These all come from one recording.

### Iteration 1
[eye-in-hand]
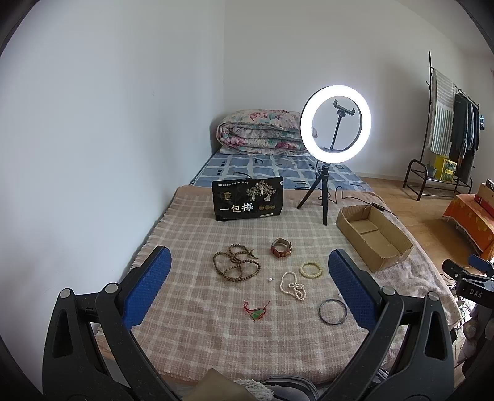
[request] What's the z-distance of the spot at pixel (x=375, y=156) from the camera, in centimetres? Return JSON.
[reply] {"result_cm": 179.0}

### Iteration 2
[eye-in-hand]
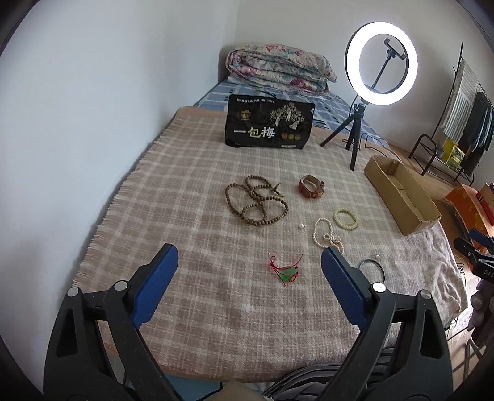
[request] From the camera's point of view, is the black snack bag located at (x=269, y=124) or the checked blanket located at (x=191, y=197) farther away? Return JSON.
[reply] {"result": "black snack bag"}
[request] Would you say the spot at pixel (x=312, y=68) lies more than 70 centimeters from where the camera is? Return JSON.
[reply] {"result": true}
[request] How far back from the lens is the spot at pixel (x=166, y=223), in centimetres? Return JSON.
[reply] {"result_cm": 30.6}

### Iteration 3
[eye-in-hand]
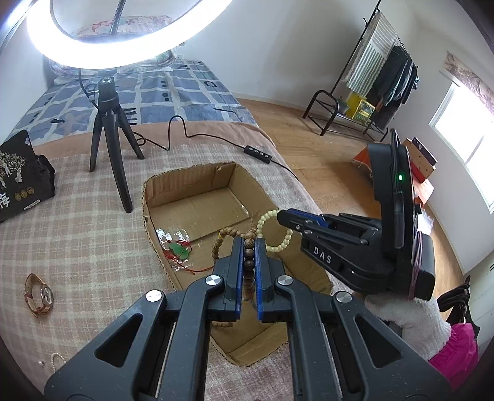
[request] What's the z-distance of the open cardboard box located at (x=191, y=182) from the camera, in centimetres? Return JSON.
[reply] {"result_cm": 29.6}
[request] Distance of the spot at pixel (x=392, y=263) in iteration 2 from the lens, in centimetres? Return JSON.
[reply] {"result_cm": 29.2}

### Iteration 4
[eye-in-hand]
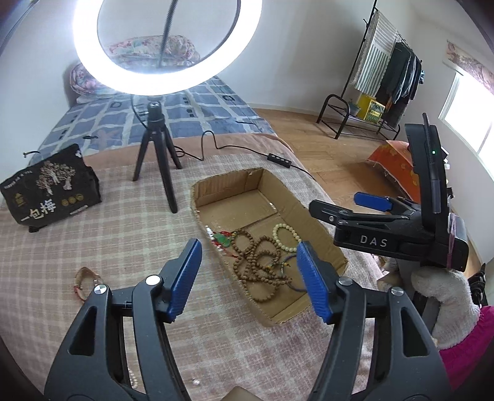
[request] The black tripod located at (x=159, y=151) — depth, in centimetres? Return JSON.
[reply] {"result_cm": 29.7}
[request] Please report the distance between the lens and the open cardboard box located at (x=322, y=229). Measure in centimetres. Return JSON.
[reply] {"result_cm": 31.0}

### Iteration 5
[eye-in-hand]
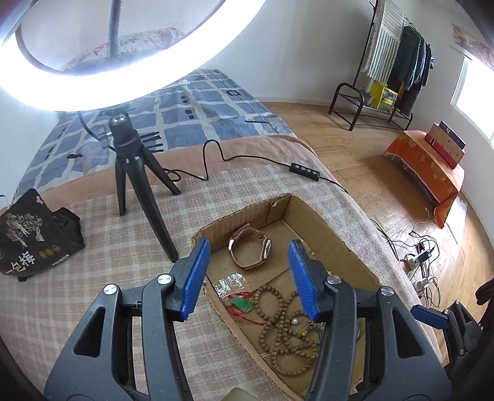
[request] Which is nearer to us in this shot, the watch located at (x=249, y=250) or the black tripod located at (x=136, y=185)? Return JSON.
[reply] {"result": "black tripod"}
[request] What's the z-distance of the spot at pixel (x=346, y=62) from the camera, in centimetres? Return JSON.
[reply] {"result_cm": 144.3}
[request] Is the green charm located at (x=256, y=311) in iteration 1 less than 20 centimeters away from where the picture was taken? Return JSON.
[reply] {"result": false}
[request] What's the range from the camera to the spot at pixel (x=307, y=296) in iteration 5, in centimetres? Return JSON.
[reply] {"result_cm": 7.3}
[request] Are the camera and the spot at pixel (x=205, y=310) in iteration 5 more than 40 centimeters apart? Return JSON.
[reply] {"result": false}
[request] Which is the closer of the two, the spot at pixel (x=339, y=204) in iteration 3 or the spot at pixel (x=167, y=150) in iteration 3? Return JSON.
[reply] {"result": "spot at pixel (x=167, y=150) in iteration 3"}
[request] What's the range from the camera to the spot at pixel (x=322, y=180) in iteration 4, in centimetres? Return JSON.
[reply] {"result_cm": 110.0}
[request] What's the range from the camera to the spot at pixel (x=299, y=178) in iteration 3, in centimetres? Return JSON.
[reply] {"result_cm": 104.7}
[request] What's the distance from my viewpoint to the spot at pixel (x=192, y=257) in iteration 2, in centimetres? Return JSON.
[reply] {"result_cm": 27.2}
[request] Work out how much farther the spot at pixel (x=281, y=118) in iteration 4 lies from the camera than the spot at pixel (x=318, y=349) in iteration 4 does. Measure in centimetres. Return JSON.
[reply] {"result_cm": 145.7}
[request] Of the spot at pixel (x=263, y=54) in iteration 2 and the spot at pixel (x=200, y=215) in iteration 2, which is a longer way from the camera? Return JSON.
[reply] {"result": "spot at pixel (x=263, y=54) in iteration 2"}
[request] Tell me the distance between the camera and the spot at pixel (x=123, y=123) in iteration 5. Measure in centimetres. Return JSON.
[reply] {"result_cm": 15.1}
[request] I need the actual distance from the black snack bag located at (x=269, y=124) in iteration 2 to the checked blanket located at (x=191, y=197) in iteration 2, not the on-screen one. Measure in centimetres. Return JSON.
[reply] {"result_cm": 28.1}
